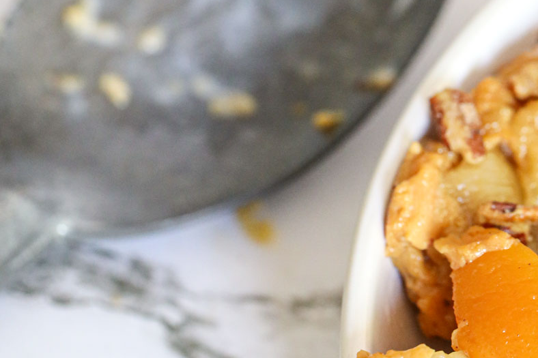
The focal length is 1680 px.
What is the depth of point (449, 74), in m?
0.365
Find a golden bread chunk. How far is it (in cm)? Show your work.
Pixel: (436, 216)
Edges: (421, 329), (458, 157)
Apparent size = √((458 − 421)² + (329 − 157)²) = 176 px
True size ≈ 3.6 cm
Distance = focal length × true size ÷ apparent size = 1680 × 3.6 ÷ 176 = 34.4 cm
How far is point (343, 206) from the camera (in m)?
0.416
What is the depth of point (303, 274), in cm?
40.7
